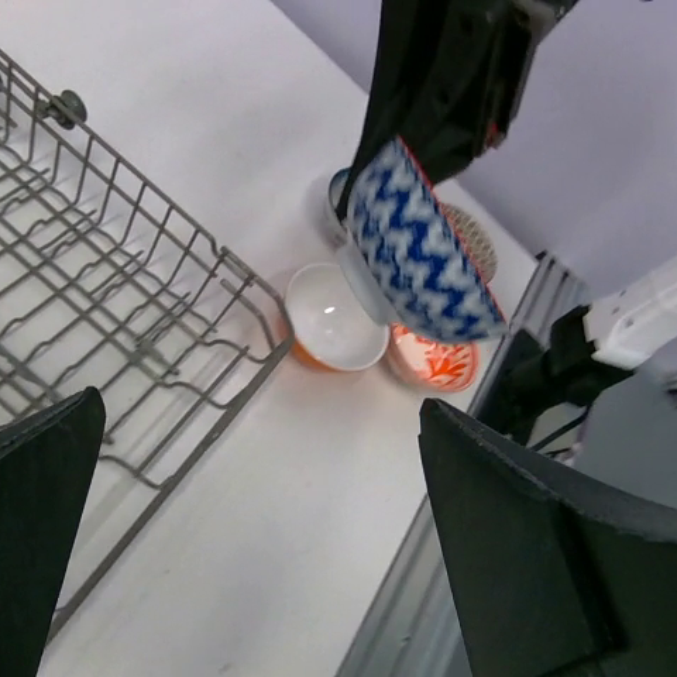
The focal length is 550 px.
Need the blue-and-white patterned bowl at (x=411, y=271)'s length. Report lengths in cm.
roughly 9.2 centimeters
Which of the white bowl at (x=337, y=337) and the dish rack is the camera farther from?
the white bowl
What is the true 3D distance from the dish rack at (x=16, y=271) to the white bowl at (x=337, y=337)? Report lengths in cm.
roughly 31.4 centimeters
